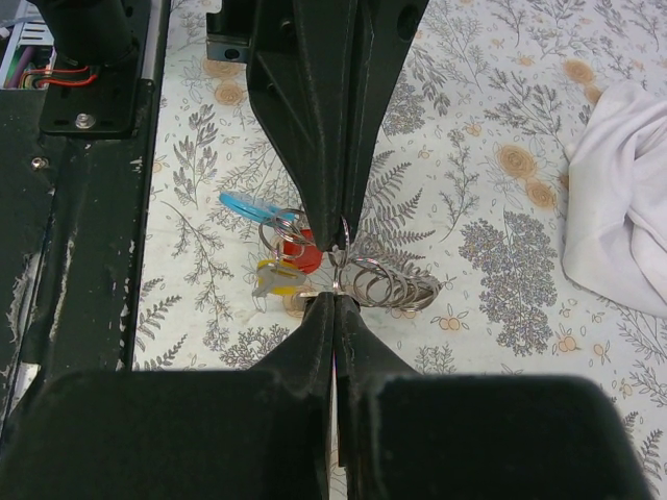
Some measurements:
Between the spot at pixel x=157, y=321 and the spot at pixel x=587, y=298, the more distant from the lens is the spot at pixel x=587, y=298.
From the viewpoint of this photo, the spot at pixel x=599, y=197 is 335 mm away.
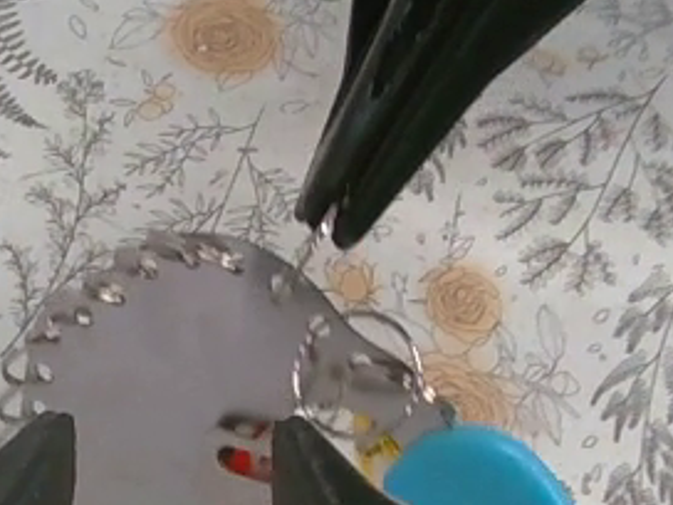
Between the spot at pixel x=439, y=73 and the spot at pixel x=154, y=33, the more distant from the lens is the spot at pixel x=154, y=33.
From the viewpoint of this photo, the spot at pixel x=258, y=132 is 358 mm away.
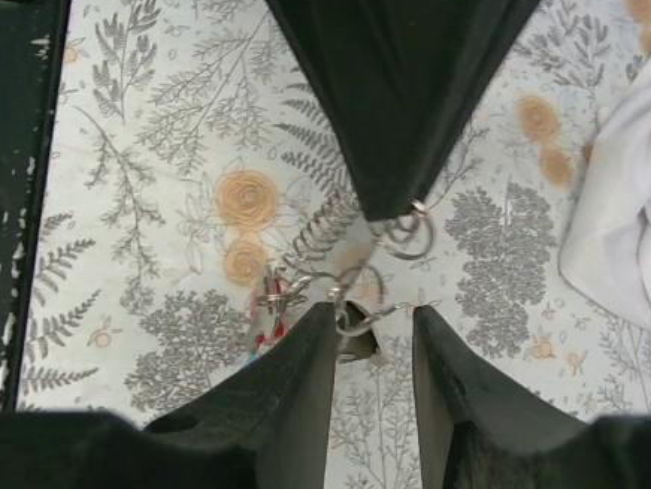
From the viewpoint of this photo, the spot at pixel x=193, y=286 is 349 mm away.
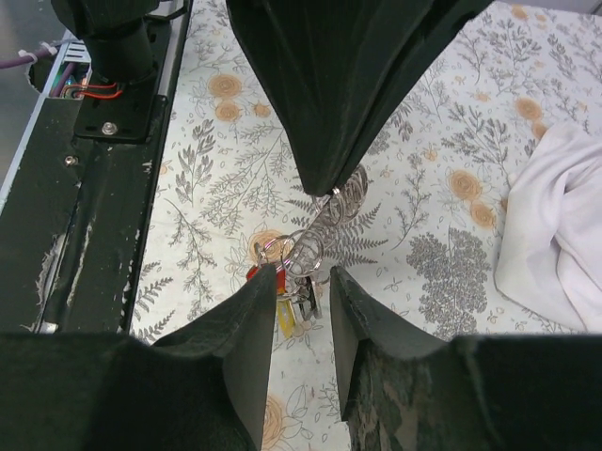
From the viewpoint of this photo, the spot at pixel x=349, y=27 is 91 mm away.
